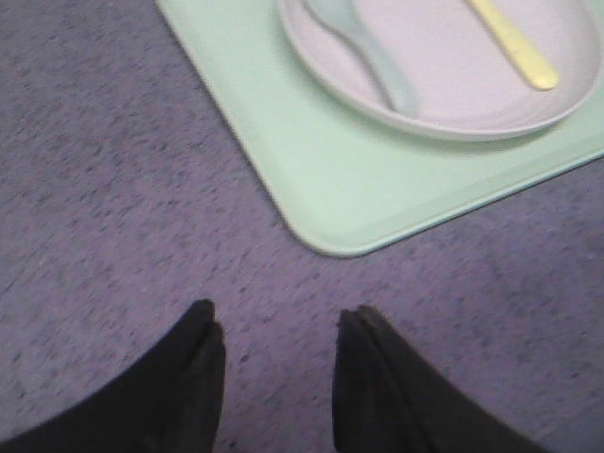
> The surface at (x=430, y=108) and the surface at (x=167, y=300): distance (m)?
0.212 metres
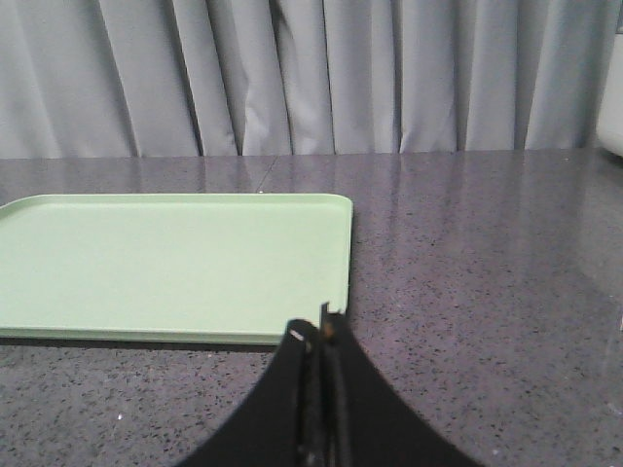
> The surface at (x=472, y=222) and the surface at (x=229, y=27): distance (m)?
0.472 metres
